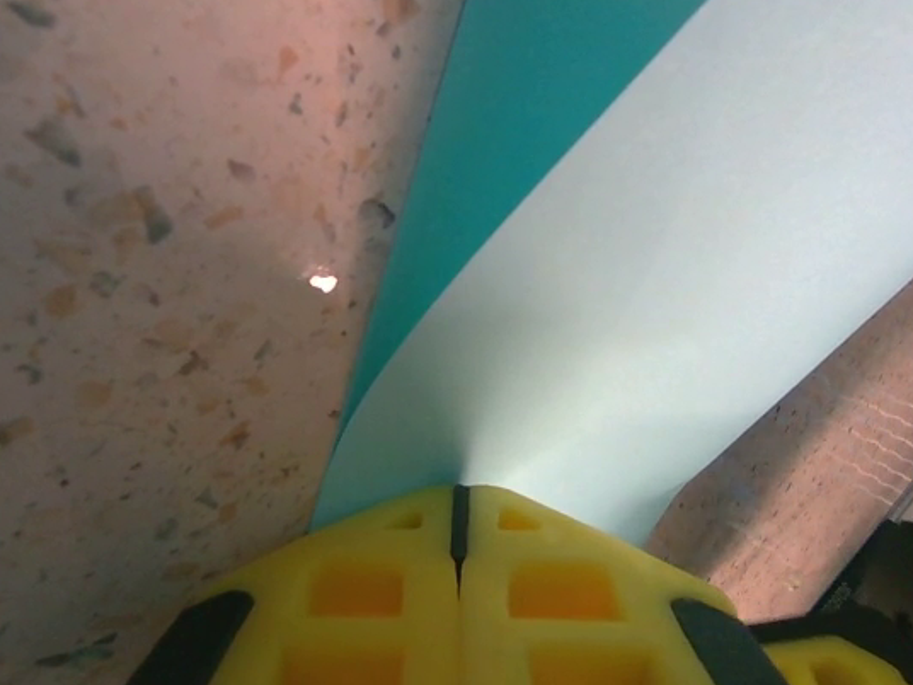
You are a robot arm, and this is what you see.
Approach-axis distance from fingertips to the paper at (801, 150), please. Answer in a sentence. In the pointing direction, the distance still to close between the jaws and the paper at (801, 150) is 1.9 in.
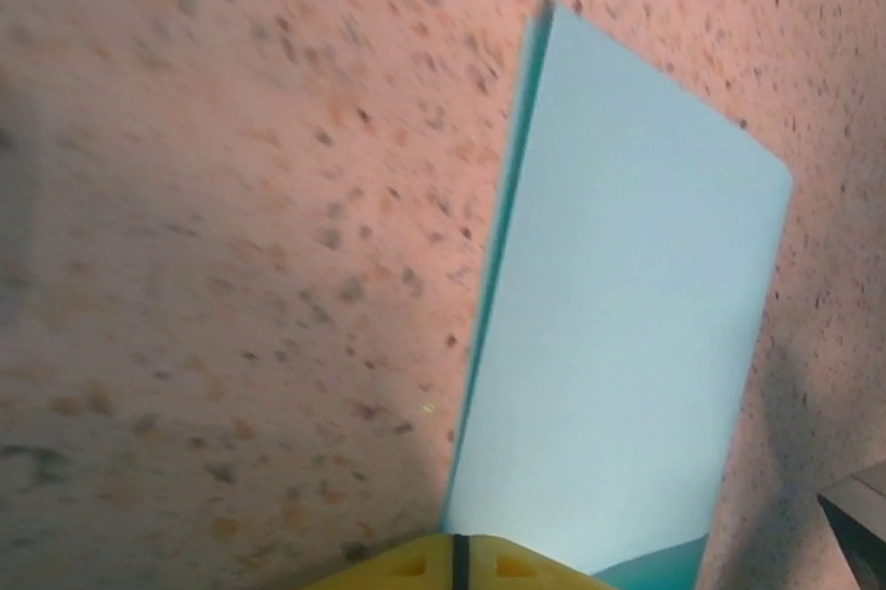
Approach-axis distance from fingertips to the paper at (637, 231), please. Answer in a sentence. In the pointing direction, the distance still to close between the jaws and the paper at (637, 231) is 1.9 in.
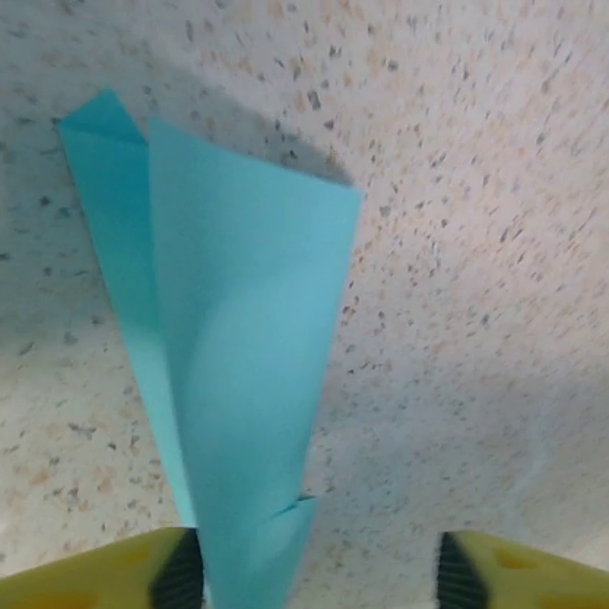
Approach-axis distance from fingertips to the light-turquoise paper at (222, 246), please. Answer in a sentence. In the pointing direction, the distance still to close between the jaws and the light-turquoise paper at (222, 246) is 2.7 in.
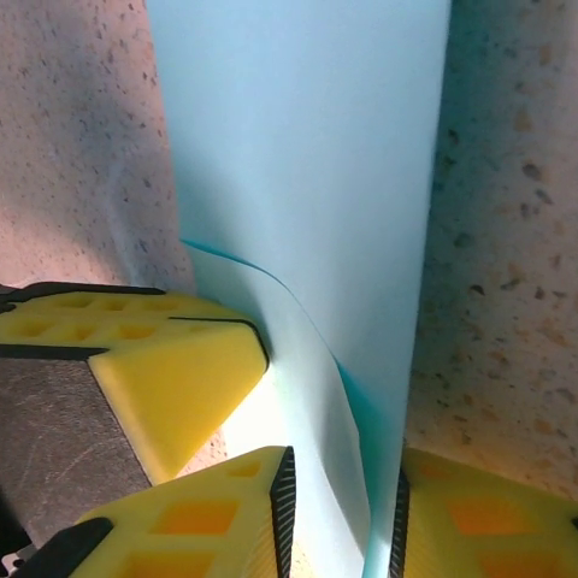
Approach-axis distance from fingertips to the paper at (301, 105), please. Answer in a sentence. In the pointing direction, the distance still to close between the jaws and the paper at (301, 105) is 0.9 in.
